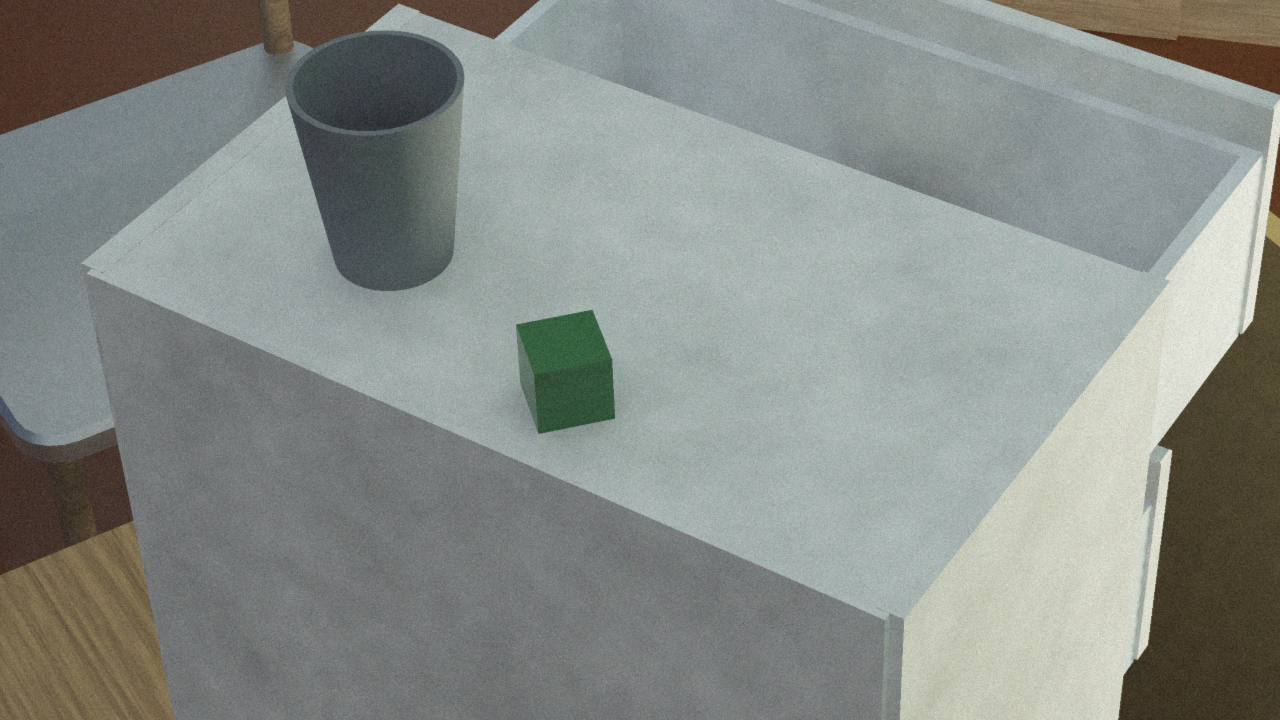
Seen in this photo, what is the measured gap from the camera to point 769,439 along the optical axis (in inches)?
44.48

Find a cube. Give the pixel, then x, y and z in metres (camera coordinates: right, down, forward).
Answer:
(565, 371), at (-0.029, 0.004, 1.118)

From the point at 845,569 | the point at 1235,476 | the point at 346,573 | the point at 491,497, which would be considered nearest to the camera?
the point at 845,569

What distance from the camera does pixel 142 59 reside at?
3.480 meters

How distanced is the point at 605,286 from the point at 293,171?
163 mm

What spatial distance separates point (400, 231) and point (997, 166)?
0.361 meters

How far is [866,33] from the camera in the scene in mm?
1408

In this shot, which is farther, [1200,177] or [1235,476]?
[1235,476]

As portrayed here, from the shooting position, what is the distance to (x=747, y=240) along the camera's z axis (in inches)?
48.18

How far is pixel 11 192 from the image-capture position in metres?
2.533

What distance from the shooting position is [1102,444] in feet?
3.913

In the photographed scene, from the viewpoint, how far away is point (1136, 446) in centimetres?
123.8

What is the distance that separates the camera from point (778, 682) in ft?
3.654

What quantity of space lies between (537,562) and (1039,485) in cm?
20.3

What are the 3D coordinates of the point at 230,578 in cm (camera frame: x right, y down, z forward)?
(-18.6, 9.9, 130.1)

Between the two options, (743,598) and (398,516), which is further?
(398,516)

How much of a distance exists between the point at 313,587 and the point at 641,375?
202 millimetres

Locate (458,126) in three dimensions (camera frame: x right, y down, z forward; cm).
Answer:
(-7.4, -9.5, 116.9)
